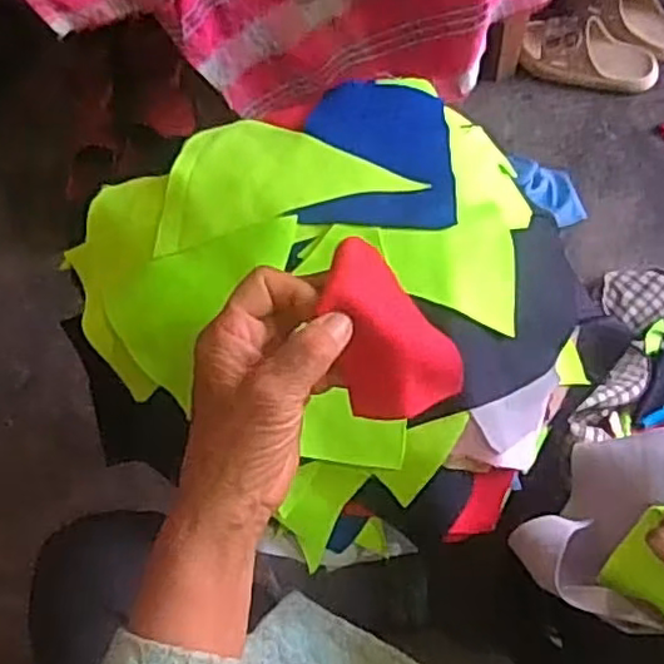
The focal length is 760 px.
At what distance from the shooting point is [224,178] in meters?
0.538

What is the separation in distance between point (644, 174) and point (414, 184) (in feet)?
2.322

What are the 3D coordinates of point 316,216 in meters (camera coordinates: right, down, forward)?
(-0.009, -0.078, 0.518)

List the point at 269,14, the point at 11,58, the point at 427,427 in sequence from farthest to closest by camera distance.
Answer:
the point at 11,58, the point at 269,14, the point at 427,427

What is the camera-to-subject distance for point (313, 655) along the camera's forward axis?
0.520 m

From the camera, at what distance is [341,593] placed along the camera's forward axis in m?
0.821

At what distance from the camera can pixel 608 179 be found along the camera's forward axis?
3.580ft

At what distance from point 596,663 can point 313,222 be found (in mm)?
581

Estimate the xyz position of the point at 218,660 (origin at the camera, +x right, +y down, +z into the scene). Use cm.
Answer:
(-5.0, 14.7, 34.5)

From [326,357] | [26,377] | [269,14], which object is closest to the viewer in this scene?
[326,357]

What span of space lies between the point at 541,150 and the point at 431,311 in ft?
2.361

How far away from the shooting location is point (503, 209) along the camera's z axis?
529 mm

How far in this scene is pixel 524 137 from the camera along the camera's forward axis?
1126 millimetres

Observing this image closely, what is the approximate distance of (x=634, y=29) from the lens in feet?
3.814

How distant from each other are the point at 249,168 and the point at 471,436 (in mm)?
240

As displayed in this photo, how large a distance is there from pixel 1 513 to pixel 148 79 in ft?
2.166

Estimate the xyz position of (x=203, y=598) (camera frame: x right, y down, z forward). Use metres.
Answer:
(-0.056, 0.118, 0.342)

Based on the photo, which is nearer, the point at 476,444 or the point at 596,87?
the point at 476,444

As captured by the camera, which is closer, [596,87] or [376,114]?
[376,114]

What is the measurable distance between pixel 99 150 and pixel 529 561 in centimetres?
83.2

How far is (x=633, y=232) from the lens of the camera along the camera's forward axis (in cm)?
105.9

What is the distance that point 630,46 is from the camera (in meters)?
1.128

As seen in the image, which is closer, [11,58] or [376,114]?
[376,114]
